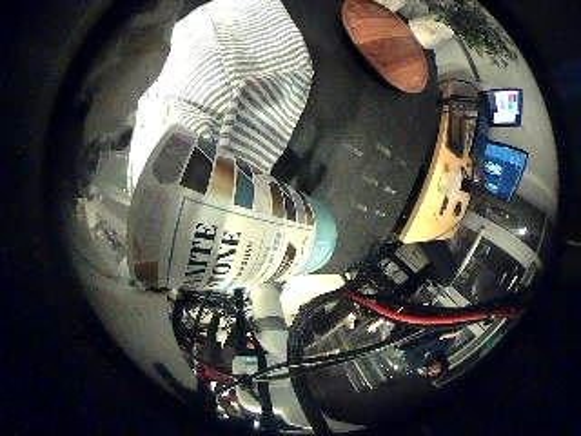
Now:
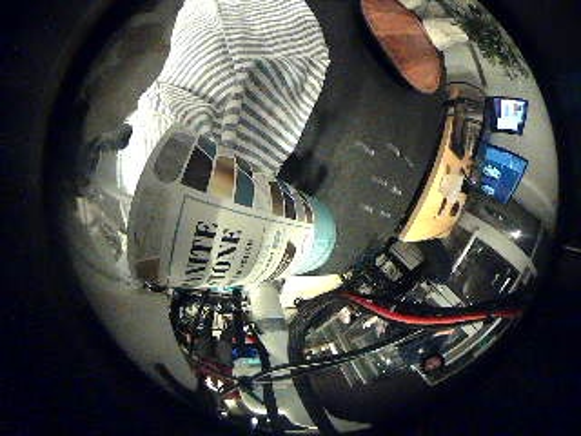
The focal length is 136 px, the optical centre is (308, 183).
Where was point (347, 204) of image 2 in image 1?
[343, 204]
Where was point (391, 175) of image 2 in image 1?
[383, 175]
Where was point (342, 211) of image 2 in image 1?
[340, 212]
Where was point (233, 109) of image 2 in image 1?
[230, 121]
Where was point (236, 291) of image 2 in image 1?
[238, 293]
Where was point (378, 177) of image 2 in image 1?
[370, 177]
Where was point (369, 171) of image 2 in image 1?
[360, 171]
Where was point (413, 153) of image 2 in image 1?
[404, 153]
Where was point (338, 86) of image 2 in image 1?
[324, 93]
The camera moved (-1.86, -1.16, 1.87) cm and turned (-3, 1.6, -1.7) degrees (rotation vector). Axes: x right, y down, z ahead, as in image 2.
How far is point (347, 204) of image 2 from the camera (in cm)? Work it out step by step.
In image 1: (343, 204)
Lens distortion: small
Without the rotation = (343, 204) rotated by (3, -1.6, 1.7) degrees = (338, 198)
Parallax in x = 338 - 347 = -9 px, too small to triangulate
Depth by eye ≈ 25.8 cm
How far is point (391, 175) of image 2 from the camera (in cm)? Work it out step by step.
In image 1: (383, 175)
Lens distortion: too large to triangulate
Depth by eye ≈ 27.3 cm
